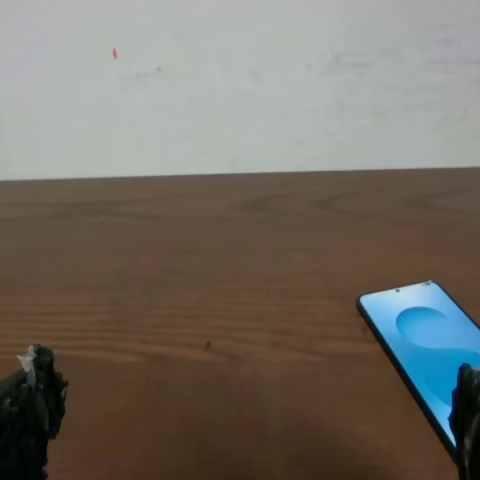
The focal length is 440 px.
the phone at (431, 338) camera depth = 32 cm
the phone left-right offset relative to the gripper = 13 cm right
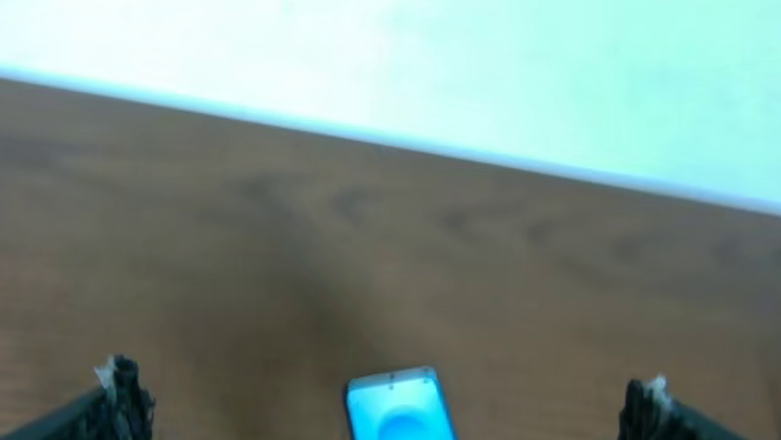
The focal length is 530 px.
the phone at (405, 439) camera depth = 38 cm
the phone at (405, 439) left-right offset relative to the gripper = 1 cm right
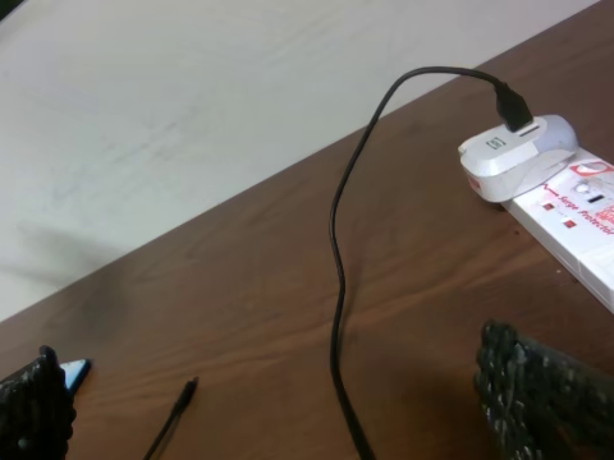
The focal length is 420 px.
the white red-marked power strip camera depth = 25 cm
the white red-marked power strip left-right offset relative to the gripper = 20 cm right
